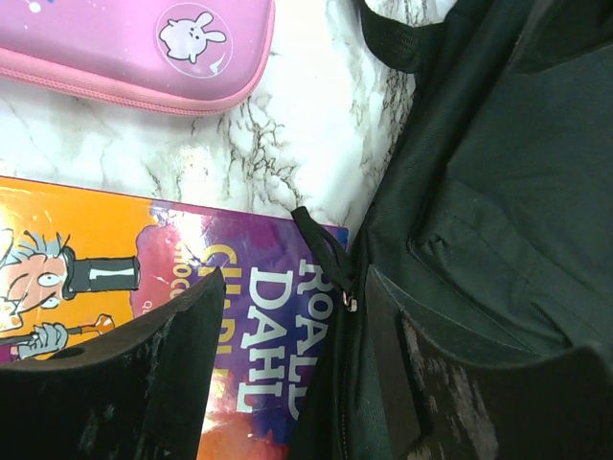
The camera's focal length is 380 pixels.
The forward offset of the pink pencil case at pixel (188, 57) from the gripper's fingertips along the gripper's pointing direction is 7.7 cm.
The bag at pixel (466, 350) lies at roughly 7.4 cm from the camera.
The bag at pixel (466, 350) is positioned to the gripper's right.
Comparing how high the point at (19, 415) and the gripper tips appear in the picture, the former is lower.
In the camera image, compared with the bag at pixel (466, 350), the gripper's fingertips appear higher.
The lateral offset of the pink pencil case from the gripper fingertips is 4.5 cm left.
